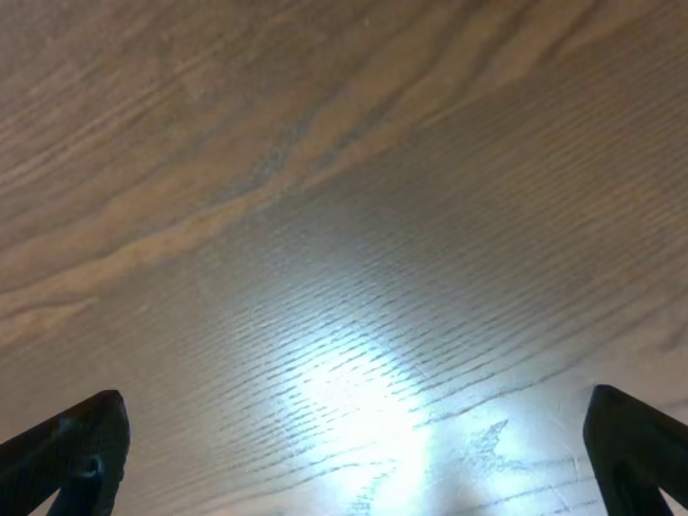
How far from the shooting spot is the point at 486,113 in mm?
242

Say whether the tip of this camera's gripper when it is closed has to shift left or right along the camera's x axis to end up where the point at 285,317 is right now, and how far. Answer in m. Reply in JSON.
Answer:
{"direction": "left", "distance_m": 0.036}

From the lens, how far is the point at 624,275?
10.12 inches

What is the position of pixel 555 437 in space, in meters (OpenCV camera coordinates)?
(0.131, 0.111, 0.283)

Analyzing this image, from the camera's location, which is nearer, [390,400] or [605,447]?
[605,447]

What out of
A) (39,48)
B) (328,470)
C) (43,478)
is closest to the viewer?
(43,478)

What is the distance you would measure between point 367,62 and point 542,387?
0.21 m

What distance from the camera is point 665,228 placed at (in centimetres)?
24.9

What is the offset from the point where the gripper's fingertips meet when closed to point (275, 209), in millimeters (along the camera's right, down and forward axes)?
(-40, -61, 168)

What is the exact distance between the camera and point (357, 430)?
292mm

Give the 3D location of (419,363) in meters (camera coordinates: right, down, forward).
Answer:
(0.045, 0.063, 0.278)

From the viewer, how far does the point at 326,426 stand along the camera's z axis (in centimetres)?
29.3

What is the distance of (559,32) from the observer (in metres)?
0.23

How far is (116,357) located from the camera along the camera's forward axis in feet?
0.96

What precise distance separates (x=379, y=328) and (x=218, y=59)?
0.17 meters

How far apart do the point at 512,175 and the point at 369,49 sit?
0.331 feet

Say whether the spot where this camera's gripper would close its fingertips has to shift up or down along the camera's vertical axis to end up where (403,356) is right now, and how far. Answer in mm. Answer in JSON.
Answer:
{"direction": "down", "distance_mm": 24}

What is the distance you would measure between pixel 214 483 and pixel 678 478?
0.984ft

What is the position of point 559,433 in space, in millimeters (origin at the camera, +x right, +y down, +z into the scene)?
(133, 108, 283)

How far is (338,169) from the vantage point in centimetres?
25.5

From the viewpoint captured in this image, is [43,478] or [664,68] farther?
[664,68]

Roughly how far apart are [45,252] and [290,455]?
0.639ft

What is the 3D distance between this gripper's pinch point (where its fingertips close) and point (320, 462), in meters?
0.23

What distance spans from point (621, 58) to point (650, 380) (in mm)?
183

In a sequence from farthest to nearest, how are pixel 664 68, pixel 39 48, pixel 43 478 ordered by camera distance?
pixel 39 48, pixel 664 68, pixel 43 478

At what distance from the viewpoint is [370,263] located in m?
0.27

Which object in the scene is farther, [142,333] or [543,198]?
[142,333]
